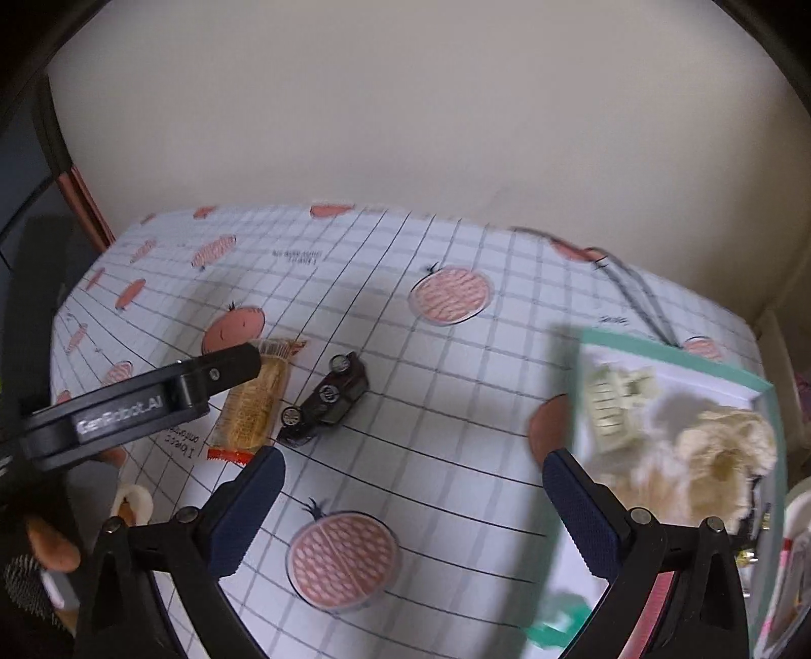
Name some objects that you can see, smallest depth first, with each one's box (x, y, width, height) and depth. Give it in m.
red object: [286, 502, 113, 110]; 0.150 m
packaged snack bar: [207, 339, 98, 125]; 0.177 m
black toy car: [276, 352, 93, 95]; 0.183 m
red object: [528, 394, 42, 72]; 0.184 m
red object: [409, 267, 83, 58]; 0.254 m
red object: [549, 238, 57, 25]; 0.278 m
red object: [192, 235, 45, 33]; 0.337 m
red object: [310, 204, 44, 15]; 0.350 m

